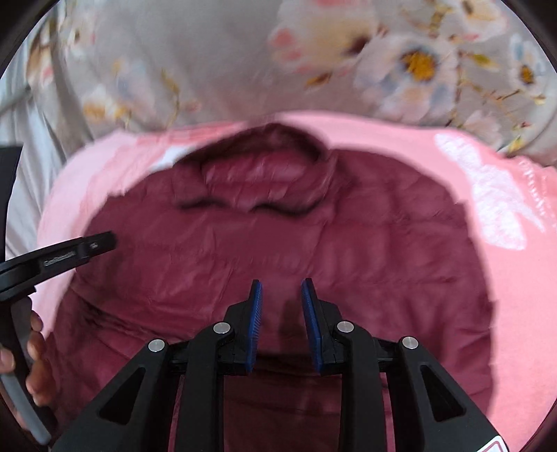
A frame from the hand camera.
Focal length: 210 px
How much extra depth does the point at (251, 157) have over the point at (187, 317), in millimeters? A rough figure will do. 142 mm.
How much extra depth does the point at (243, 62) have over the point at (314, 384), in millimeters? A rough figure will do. 166 mm.
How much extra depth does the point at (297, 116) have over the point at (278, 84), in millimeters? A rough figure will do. 52 mm.
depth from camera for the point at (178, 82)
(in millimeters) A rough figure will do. 316 mm.
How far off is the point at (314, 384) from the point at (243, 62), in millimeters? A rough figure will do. 431 mm.
